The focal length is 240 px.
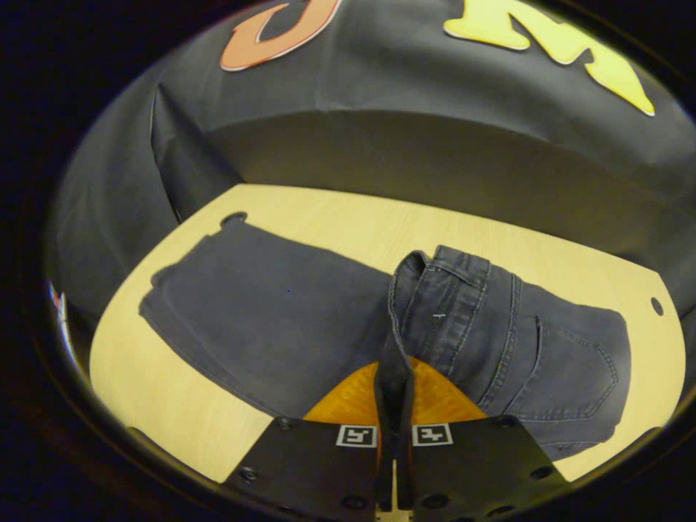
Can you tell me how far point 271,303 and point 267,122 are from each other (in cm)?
33.2

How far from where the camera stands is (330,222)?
1.151ft

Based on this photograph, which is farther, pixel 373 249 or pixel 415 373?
pixel 373 249

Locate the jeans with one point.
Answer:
(506,341)

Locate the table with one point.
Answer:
(143, 406)

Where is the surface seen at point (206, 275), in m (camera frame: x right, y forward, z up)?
(-0.186, 0.264, -0.019)

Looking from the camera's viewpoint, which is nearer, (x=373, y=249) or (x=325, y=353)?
(x=325, y=353)

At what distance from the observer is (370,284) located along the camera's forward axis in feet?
0.78

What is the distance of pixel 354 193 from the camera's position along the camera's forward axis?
0.41 meters

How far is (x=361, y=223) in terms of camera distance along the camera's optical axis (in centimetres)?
34.3

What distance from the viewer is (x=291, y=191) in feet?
1.44

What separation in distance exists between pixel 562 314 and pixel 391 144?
341mm

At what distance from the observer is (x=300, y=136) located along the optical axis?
33.0 centimetres

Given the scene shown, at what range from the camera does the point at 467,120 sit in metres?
0.22

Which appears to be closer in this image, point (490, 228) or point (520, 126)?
point (520, 126)

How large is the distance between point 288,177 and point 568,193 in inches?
19.77

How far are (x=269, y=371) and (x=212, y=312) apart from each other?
10.2 cm

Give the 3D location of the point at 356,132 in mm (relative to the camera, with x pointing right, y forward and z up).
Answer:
(3, 297, 215)

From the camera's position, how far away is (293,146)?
353mm
